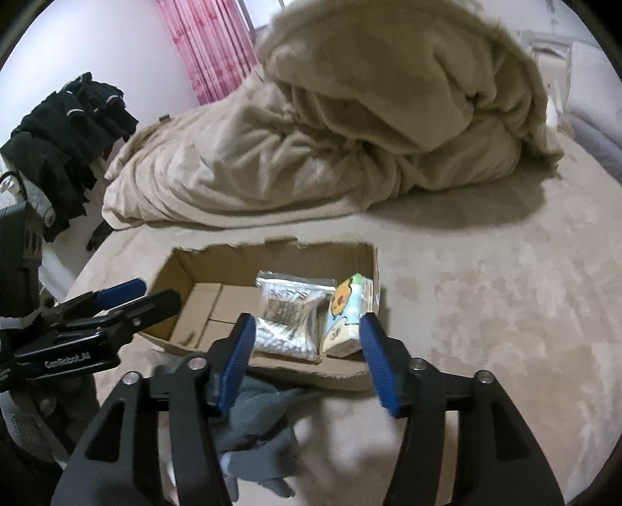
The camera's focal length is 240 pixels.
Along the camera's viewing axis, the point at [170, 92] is 190 cm out.
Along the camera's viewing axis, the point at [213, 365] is 8 cm out.
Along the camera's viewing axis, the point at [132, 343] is 28 cm out.
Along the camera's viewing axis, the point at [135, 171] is 51 cm out.
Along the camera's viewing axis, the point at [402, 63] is 16 cm out.
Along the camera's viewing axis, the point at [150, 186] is 47 cm out.
